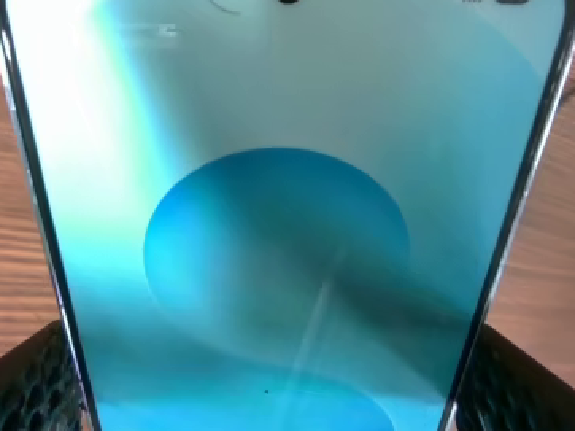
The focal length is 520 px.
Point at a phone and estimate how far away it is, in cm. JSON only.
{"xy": [283, 89], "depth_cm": 6.4}
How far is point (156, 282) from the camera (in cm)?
7.7
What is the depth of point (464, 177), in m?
0.07
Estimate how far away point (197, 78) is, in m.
0.06
